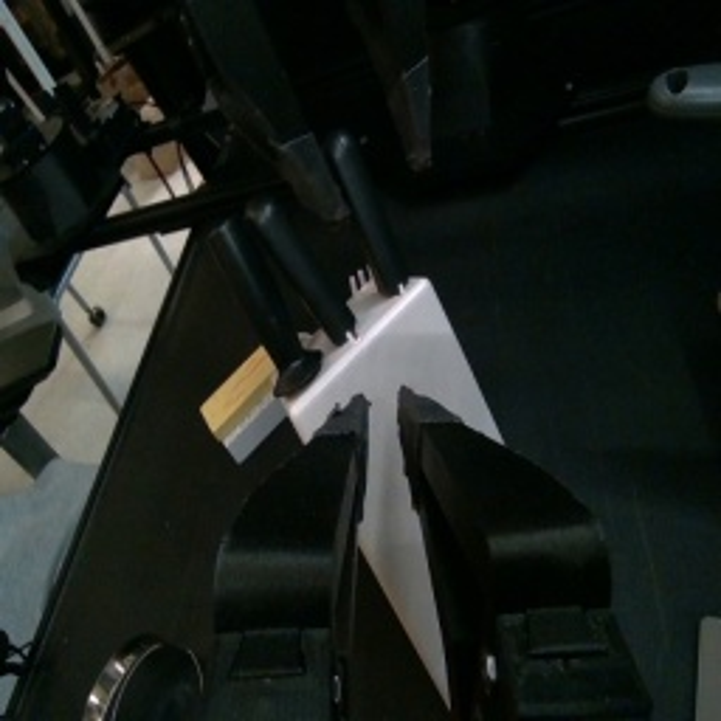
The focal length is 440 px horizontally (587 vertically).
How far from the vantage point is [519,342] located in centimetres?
31.1

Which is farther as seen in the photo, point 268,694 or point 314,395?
point 314,395

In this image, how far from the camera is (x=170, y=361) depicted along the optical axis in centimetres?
41.8

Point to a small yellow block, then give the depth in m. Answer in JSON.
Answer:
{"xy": [243, 409], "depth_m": 0.315}

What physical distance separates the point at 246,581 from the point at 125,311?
1.950 m

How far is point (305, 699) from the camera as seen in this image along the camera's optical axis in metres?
0.063

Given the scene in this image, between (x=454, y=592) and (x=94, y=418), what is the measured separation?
1.678 m

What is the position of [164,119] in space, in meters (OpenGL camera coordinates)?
(-0.294, 0.265, -0.652)

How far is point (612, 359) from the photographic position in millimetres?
284

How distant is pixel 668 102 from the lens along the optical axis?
16.3 centimetres

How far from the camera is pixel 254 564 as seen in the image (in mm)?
71

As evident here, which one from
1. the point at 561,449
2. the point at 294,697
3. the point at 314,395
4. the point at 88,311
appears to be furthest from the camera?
the point at 88,311

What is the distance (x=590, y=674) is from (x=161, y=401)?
15.41 inches

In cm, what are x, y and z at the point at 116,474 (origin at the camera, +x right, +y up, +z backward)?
(-20.4, -7.3, -36.5)

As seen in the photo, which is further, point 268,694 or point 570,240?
point 570,240

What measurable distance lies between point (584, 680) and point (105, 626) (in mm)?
328

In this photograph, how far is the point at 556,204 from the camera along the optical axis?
372 mm

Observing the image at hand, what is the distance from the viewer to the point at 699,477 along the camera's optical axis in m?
0.234
